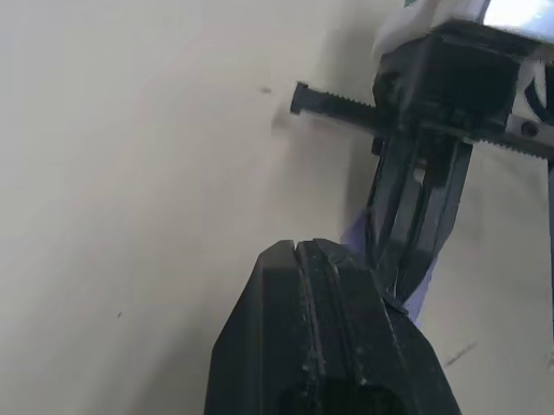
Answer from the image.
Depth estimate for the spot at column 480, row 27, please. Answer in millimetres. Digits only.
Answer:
108
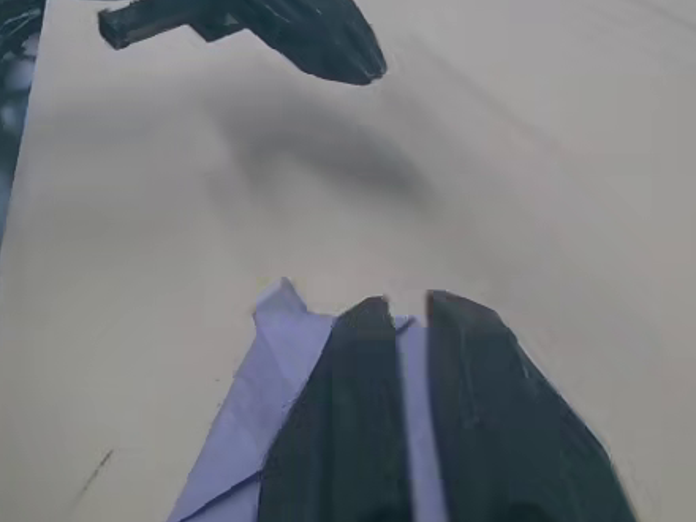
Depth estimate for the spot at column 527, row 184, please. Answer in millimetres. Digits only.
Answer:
260
